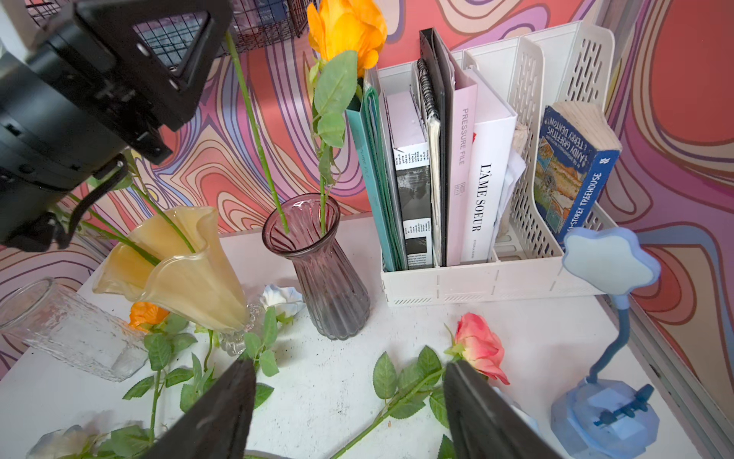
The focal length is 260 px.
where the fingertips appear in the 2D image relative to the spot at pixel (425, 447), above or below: Above.
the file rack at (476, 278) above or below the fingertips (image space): Above.
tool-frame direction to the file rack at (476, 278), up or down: Down.
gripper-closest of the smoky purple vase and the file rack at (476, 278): The smoky purple vase.
